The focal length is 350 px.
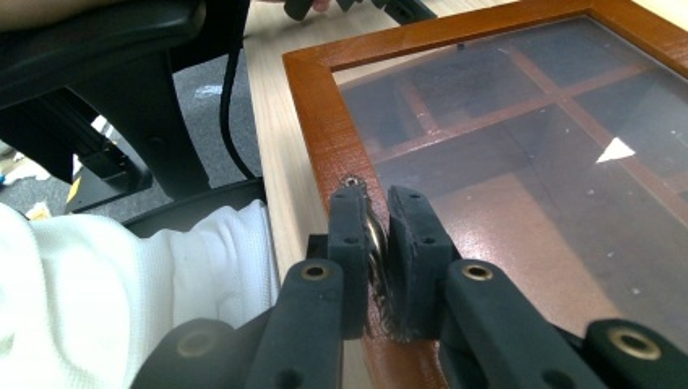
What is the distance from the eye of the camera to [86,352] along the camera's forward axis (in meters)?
0.224

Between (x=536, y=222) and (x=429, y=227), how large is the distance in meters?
0.090

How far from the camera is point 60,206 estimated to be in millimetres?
1220

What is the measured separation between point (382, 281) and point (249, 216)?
275 mm

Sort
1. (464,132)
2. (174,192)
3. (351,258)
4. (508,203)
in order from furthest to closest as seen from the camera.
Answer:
(174,192)
(464,132)
(508,203)
(351,258)

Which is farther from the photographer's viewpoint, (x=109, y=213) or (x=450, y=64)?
(x=109, y=213)

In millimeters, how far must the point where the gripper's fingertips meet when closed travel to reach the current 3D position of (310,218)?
128

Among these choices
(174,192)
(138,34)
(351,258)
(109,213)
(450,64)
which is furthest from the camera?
(109,213)

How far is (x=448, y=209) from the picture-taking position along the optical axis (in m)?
0.161

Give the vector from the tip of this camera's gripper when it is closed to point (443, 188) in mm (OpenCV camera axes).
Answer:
(39, -9, 55)

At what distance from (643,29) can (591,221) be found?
138 mm

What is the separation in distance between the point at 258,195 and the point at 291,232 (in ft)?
0.687

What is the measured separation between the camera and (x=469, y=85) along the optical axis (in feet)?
0.661

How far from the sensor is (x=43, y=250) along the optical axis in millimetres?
275

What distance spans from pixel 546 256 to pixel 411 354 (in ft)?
0.258

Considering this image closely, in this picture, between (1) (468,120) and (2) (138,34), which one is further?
(2) (138,34)

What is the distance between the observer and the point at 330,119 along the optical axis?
178 millimetres

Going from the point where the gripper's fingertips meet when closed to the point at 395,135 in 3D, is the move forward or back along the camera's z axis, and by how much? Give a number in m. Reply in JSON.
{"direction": "forward", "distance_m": 0.072}

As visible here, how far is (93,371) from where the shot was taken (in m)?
0.218

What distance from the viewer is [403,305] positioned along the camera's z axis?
0.086 meters

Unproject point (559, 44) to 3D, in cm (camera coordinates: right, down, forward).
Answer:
(13.1, -9.1, 21.3)

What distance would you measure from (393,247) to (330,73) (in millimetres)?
136

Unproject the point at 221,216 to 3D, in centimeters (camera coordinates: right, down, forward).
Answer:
(-12.2, 2.2, 35.4)

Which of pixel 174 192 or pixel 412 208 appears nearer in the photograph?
pixel 412 208

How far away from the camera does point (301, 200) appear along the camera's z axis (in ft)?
0.810

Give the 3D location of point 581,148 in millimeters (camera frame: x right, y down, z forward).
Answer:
(118, -23, 173)

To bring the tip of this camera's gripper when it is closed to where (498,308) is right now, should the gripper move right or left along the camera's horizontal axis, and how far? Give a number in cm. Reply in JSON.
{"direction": "right", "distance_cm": 1.8}
